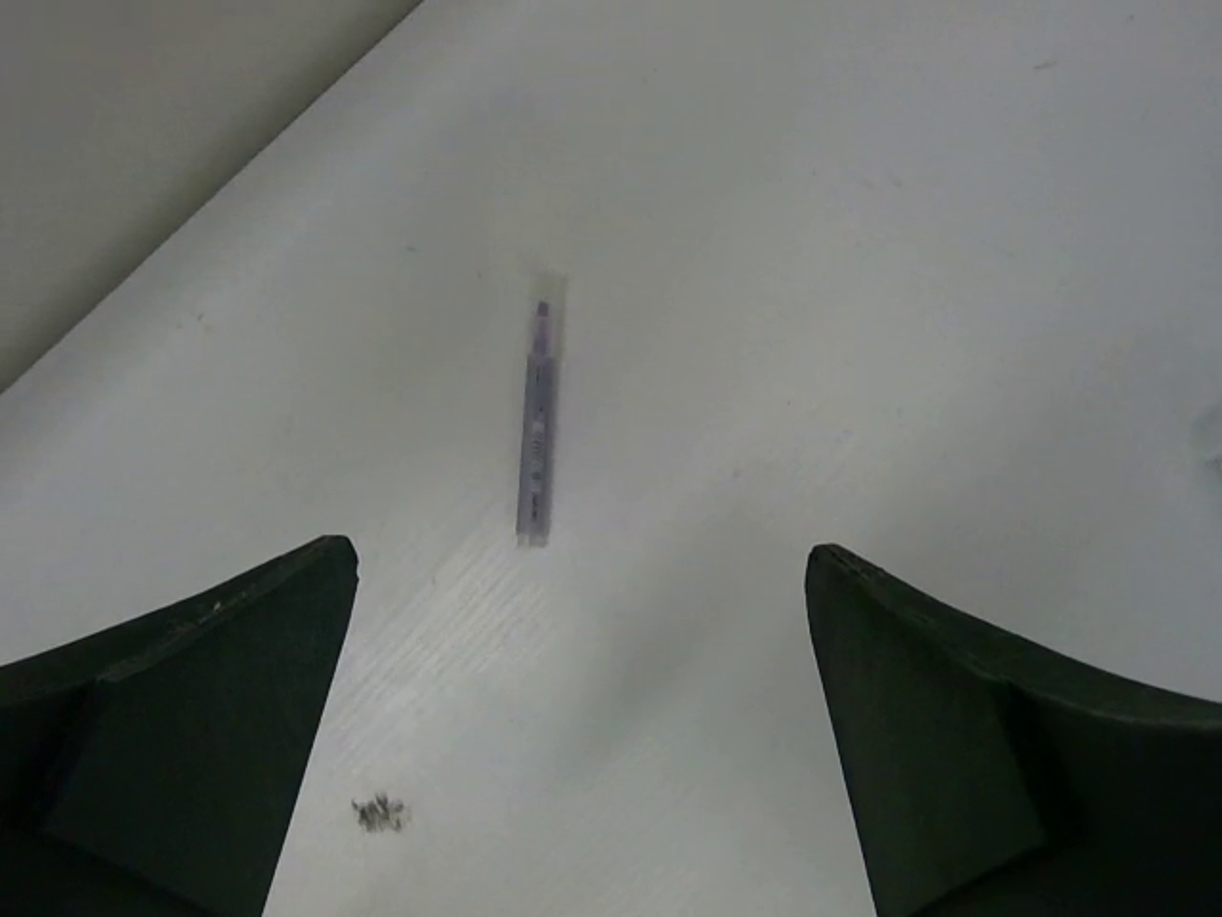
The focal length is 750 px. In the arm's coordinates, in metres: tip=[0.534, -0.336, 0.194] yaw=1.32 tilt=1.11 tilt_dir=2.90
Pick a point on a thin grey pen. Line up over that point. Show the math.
Thin grey pen: at (539, 423)
Spot straight below the gripper: (605, 600)
Error right in the image: about -0.028 m
Error up in the image: about 0.073 m
Image right, in the arm's axes = (cos(yaw), sin(yaw)) = (cos(1.32), sin(1.32)) = (0.248, 0.969)
Image up, in the arm's axes = (-sin(yaw), cos(yaw)) = (-0.969, 0.248)
Move = error right * image right + error up * image up = -0.028 * (0.248, 0.969) + 0.073 * (-0.969, 0.248) = (-0.078, -0.009) m
Target = tip + move = (0.534, -0.336) + (-0.078, -0.009) = (0.456, -0.345) m
Length of the move = sqrt((-0.078)^2 + (-0.009)^2) = 0.079 m
Lined up before the move (within 0.02 m)? 0.079 >= 0.02, so no
